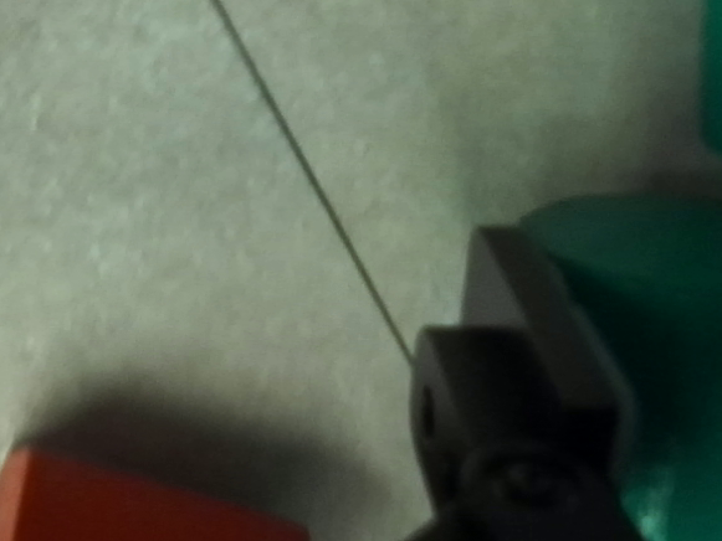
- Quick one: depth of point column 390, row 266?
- 187 mm.
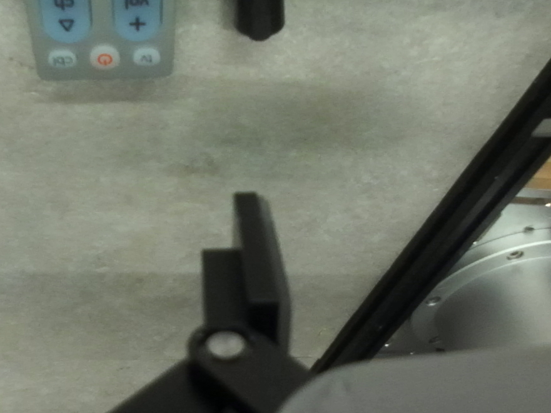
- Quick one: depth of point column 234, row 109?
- 281 mm.
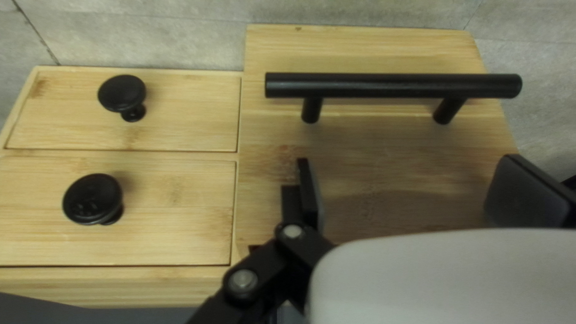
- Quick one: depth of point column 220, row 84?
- 255 mm.
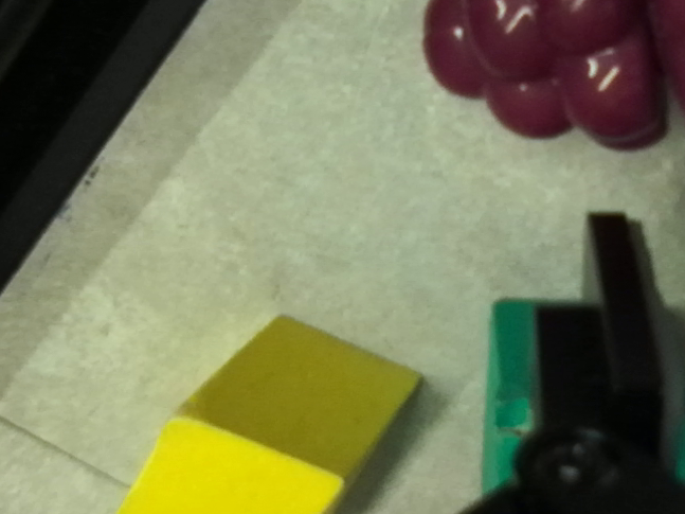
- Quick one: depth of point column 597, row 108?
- 145 mm.
